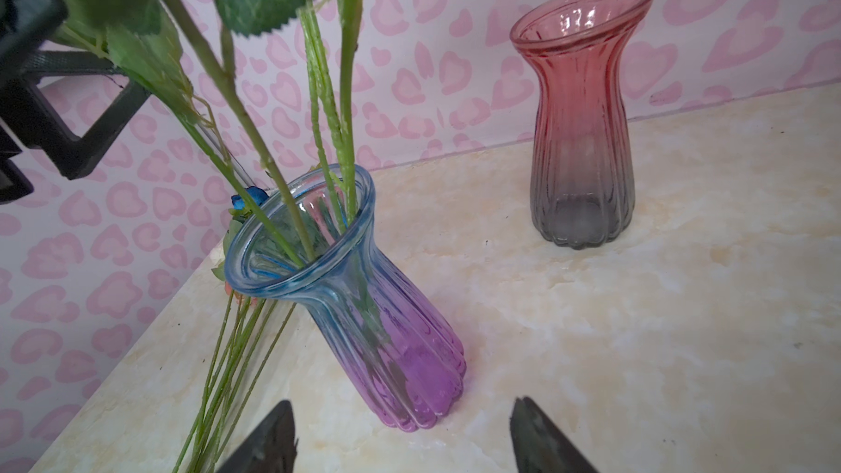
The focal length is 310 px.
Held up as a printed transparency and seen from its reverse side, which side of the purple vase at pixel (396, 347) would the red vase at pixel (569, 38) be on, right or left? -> left
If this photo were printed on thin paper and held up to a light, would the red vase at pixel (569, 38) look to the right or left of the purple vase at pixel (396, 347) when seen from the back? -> left
